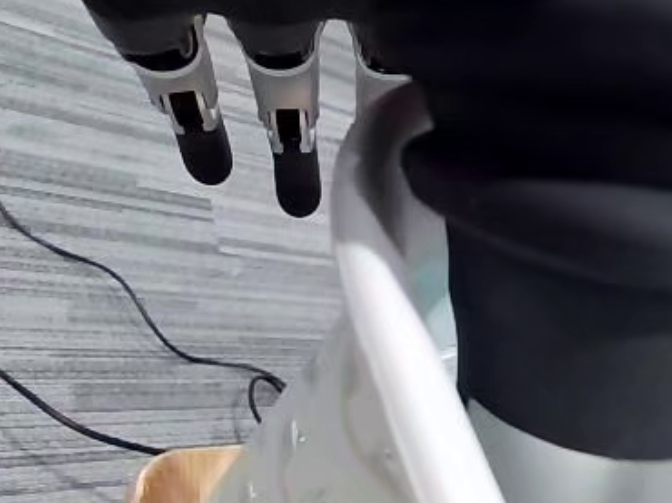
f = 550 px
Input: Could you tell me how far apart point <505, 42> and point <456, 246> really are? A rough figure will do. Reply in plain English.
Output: I'd say 2 cm.
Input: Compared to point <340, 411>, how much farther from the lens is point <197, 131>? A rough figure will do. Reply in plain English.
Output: Looks like 7 cm.
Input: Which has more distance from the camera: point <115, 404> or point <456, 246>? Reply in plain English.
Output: That would be point <115, 404>.
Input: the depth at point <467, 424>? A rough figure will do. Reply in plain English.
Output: It's roughly 6 cm from the lens.
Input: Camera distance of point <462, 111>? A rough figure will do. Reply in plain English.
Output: Close to 5 cm.
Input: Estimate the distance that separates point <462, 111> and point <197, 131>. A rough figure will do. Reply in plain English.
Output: The distance is about 11 cm.
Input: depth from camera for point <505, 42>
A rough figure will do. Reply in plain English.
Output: 5 cm.
